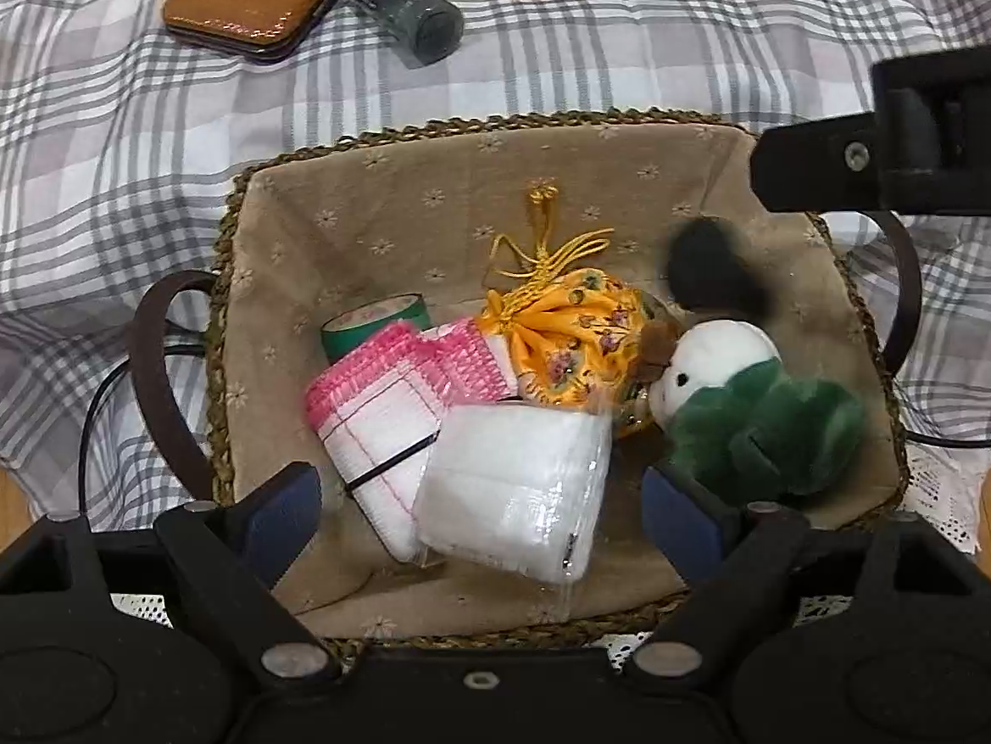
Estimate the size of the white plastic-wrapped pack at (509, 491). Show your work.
Actual span ≈ 4.8 cm
Edge pixels: (494, 568), (528, 405)
Span in the image = √((528 - 494)² + (568 - 405)²) = 167 px
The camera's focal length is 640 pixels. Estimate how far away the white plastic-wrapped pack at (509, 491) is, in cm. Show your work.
Depth = focal length · actual span / span in the image = 640 · 4.8 / 167 = 18.4 cm
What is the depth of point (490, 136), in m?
0.246
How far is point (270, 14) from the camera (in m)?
0.254
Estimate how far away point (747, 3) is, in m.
0.284
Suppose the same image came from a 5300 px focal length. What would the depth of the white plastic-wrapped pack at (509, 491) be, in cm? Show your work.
Depth = focal length · actual span / span in the image = 5300 · 4.8 / 167 = 152.3 cm
